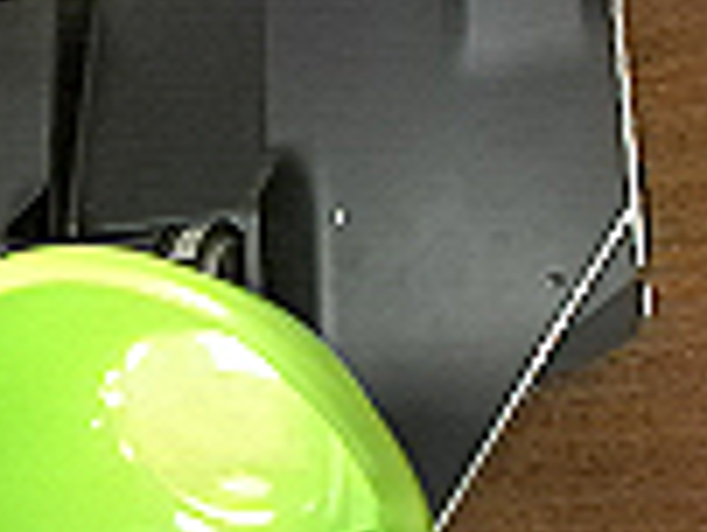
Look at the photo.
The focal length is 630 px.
(1) Report the depth value at point (10, 381). A rough figure will do.
Solution: Its depth is about 145 mm.
(2) Compute the depth of the green bowl at (143, 451) in camera coordinates. A rough figure will do.
Solution: The camera is 164 mm from the green bowl at (143, 451).
(3) Which is at less depth: point (66, 171) or point (416, 115)?
Solution: The closer one is point (416, 115).
(4) What's the camera depth reading for point (675, 395)? A rough figure will do.
Solution: About 625 mm.
(5) Depth to point (150, 451), please. A rough figure will do.
Solution: About 164 mm.
(6) Work out how far point (185, 409) is from the camera's viewpoint. A rough figure will do.
Solution: Close to 162 mm.
(7) How far does the camera sit from point (451, 122)? A rough figure will do.
Solution: Close to 421 mm.
(8) What distance is there between point (66, 171) and the green bowl at (143, 451)? A rough figure will do.
Solution: I'd say 417 mm.
